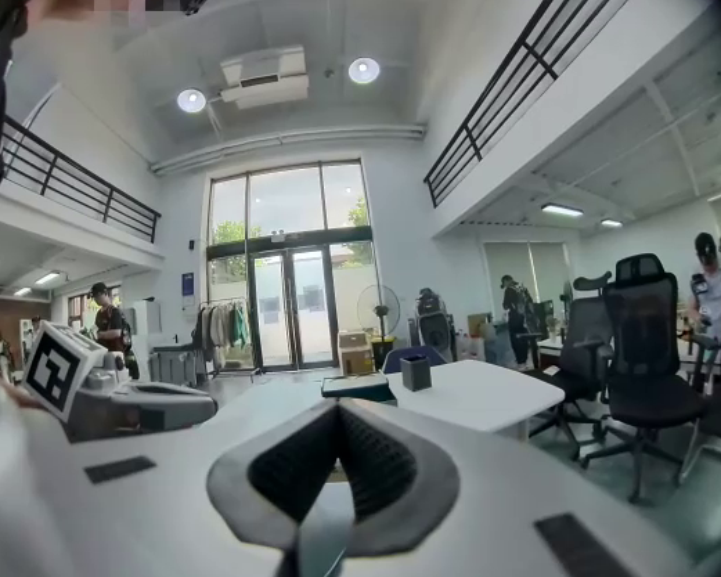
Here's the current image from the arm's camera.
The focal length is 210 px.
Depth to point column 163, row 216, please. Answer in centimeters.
357.1 centimeters
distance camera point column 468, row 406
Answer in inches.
23.3 inches
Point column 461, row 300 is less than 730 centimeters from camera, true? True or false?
True
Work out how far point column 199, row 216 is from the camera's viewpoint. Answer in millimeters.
3746 millimeters
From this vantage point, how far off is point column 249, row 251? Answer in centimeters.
405.1 centimeters
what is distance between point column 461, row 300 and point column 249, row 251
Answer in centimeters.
464.8 centimeters
